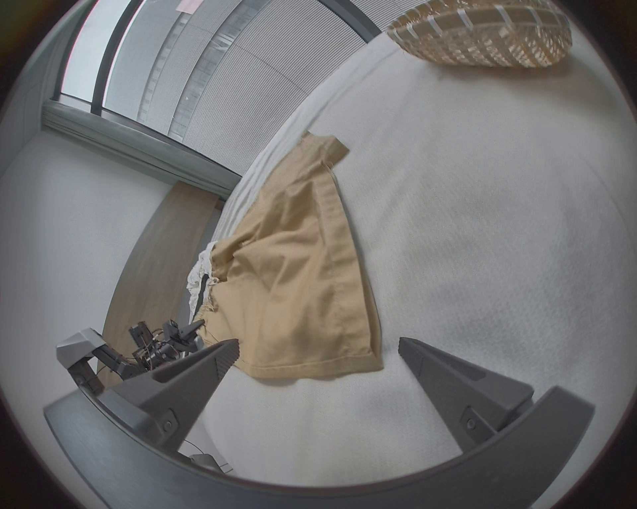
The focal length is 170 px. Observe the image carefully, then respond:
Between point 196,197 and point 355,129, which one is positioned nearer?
point 355,129

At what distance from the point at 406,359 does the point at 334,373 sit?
0.057 metres

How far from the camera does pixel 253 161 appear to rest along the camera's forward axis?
4.004 feet

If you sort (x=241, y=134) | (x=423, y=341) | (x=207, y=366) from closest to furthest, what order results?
(x=207, y=366)
(x=423, y=341)
(x=241, y=134)

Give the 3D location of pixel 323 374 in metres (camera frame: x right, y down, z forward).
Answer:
(0.005, 0.091, 0.116)

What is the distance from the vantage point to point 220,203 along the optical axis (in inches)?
52.12

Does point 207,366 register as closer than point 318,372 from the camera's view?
Yes

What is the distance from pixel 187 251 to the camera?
968 mm

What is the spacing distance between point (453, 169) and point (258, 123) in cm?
135.6

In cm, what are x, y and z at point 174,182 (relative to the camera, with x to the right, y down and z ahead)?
(-118.2, -60.5, 110.0)

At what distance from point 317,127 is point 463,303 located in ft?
1.396

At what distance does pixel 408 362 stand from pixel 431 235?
0.244ft

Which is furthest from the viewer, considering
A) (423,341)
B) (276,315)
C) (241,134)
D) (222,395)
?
(241,134)

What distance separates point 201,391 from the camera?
0.164 ft

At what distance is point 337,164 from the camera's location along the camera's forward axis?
0.212 m

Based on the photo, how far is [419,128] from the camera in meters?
0.124

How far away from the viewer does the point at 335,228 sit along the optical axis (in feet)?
0.471

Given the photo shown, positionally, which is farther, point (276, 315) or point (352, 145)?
point (352, 145)

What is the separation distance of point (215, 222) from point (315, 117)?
1.154 m

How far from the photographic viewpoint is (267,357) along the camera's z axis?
15.0cm

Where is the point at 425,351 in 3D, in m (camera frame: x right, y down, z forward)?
(0.049, 0.044, 0.064)

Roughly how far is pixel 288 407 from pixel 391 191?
0.714 ft

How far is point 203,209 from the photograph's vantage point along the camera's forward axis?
3.847 feet
